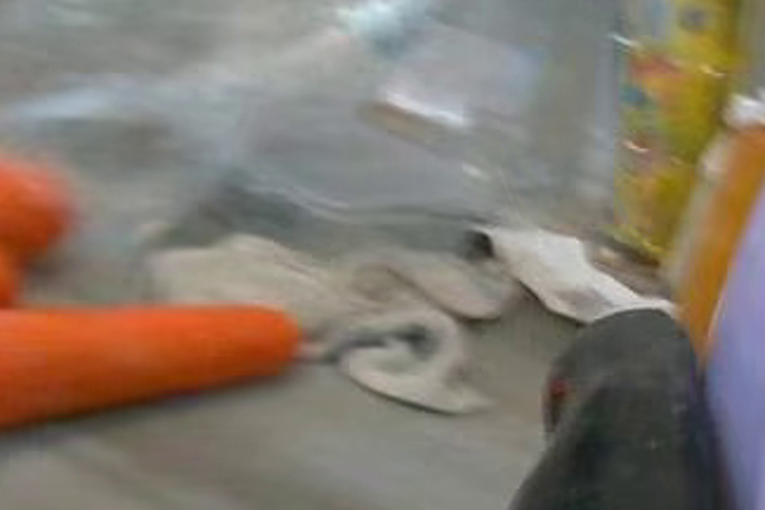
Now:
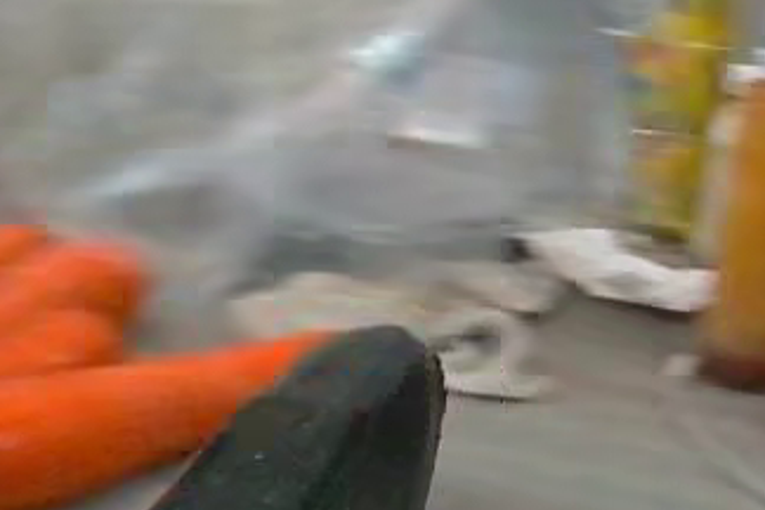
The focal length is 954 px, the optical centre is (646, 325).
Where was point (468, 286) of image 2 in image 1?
[415, 279]
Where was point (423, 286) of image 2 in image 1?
[368, 272]
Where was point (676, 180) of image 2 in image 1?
[659, 203]
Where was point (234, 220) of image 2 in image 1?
[181, 167]
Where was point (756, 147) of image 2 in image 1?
[736, 188]
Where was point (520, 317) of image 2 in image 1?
[462, 321]
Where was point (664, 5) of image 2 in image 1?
[679, 22]
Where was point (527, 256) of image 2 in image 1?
[489, 254]
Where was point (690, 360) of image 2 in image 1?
hidden
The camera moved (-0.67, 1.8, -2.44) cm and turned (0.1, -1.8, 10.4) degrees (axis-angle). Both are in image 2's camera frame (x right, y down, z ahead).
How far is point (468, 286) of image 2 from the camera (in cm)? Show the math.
Match in image 1: (415, 279)
Lens distortion: small
Corrected for the turn = (415, 279) rotated by (-0.1, 1.8, -10.4) degrees = (442, 320)
Shift in y = 320 - 286 = 34 px
Pixels from centre = 320 - 325 = -5 px
Depth = (focal length * move down - pixels from centre * move ahead) / shift = (954 * 1.8 - (-5) * (-2.44)) / 34 = (1717.2 - 12.2) / 34 = 1705 / 34 = 50.1 cm
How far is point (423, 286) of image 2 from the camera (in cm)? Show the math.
Match in image 1: (368, 272)
Lens distortion: small
Corrected for the turn = (368, 272) rotated by (-0.1, 1.8, -10.4) degrees = (395, 322)
Shift in y = 322 - 286 = 36 px
Pixels from centre = 322 - 325 = -3 px
Depth = (focal length * move down - pixels from centre * move ahead) / shift = (954 * 1.8 - (-3) * (-2.44)) / 36 = (1717.2 - 7.32) / 36 = 1709.88 / 36 = 47.5 cm
